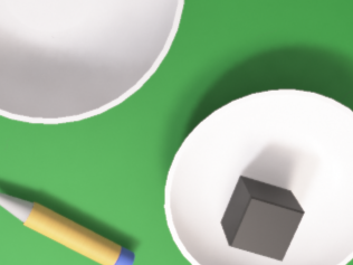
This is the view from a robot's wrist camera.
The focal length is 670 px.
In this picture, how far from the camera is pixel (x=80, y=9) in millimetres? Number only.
401
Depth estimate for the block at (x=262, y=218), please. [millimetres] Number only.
415
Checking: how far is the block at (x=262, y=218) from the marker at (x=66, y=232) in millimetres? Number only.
125
